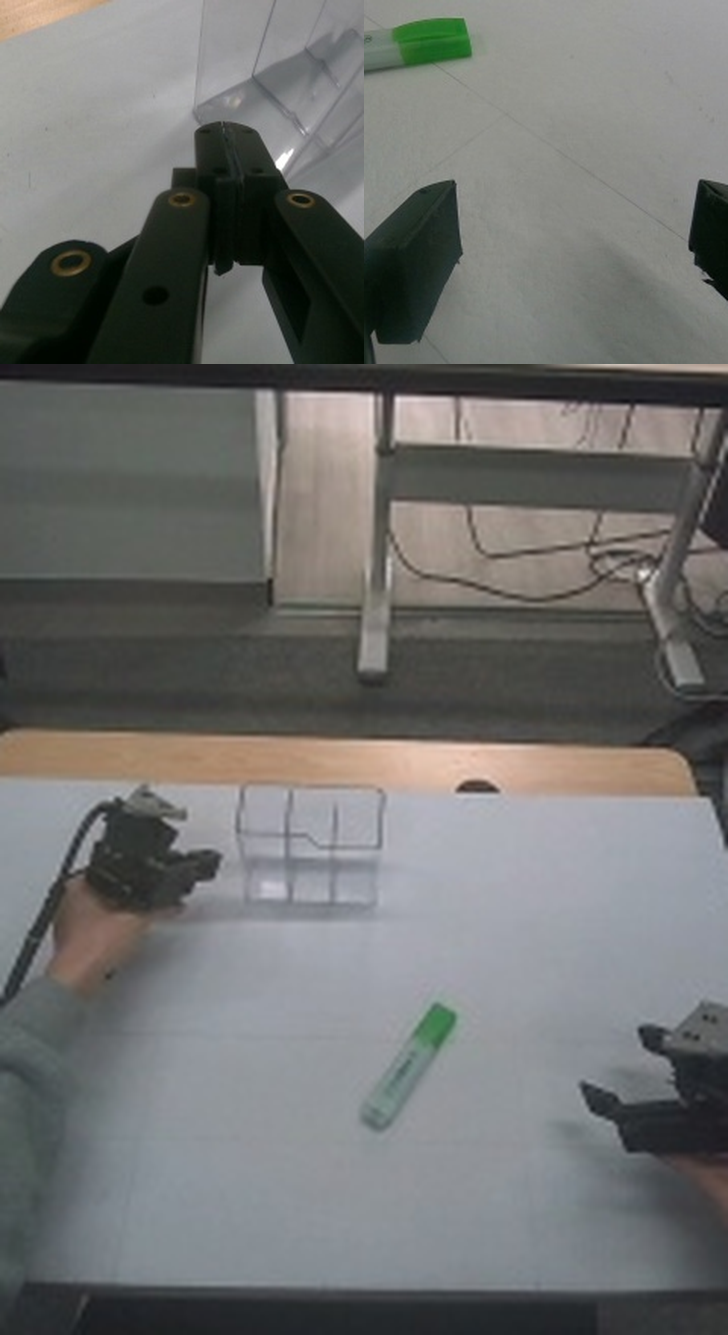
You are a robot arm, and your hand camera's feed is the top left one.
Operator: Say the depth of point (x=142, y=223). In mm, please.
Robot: approx. 139 millimeters
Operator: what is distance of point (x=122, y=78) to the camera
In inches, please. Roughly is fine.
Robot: approx. 7 inches
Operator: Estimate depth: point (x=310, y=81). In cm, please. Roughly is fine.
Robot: approx. 18 centimeters
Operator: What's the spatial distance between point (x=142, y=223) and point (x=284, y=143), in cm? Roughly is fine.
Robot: approx. 8 centimeters
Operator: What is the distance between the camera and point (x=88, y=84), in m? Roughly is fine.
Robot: approx. 0.17 meters
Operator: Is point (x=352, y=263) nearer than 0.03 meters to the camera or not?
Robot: no
